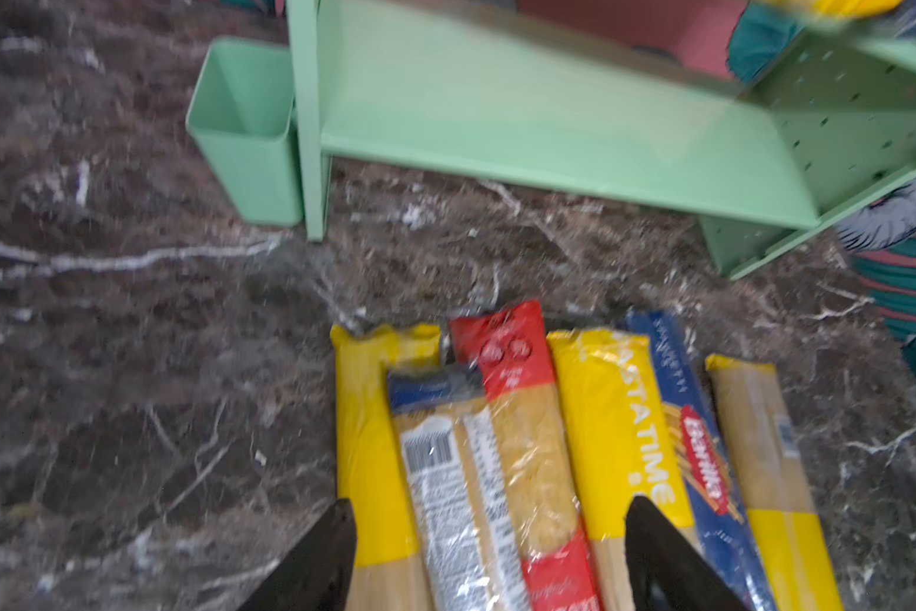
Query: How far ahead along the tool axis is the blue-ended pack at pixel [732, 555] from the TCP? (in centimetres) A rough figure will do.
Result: 13 centimetres
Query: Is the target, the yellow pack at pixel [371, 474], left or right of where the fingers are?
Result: left
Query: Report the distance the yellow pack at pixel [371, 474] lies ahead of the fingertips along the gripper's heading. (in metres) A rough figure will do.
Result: 0.13 metres
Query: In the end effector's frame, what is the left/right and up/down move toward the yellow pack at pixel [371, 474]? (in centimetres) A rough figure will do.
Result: left 8 centimetres and down 14 centimetres
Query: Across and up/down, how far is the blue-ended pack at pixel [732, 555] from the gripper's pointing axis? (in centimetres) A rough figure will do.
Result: right 20 centimetres and down 23 centimetres
